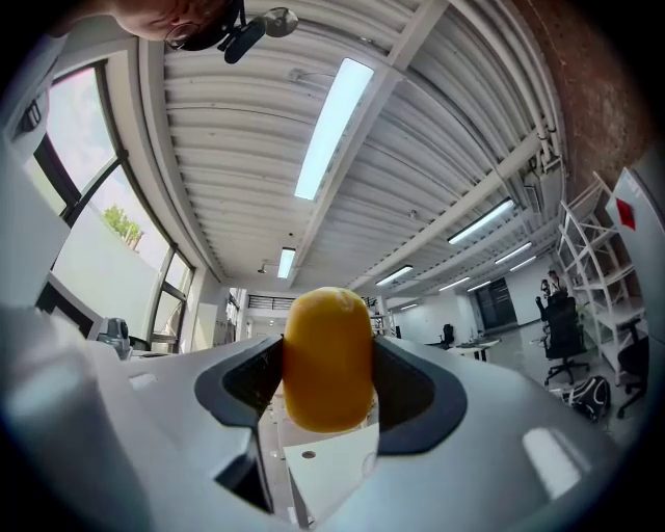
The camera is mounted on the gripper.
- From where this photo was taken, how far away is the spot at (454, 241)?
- 201.5 centimetres
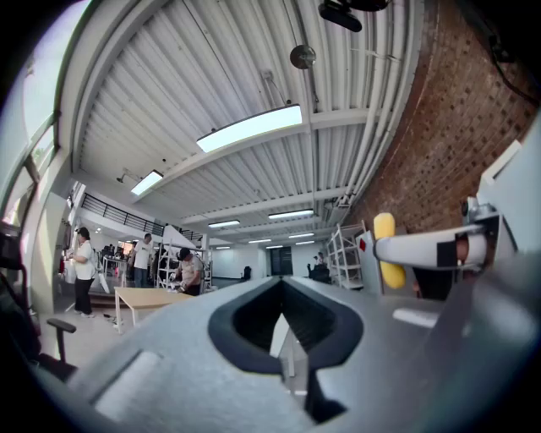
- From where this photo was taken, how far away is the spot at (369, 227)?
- 213.1 centimetres
